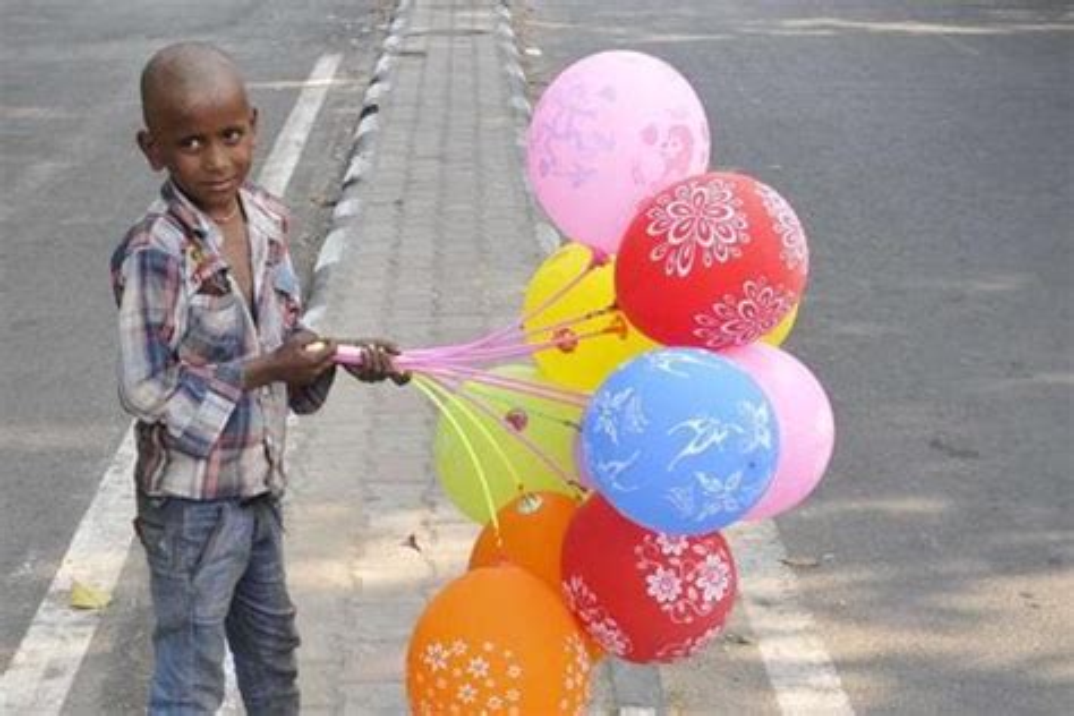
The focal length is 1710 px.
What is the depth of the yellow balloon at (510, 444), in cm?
331.6
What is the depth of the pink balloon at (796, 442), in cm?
308.2
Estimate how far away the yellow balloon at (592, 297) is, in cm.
327.5
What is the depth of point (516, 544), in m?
3.168
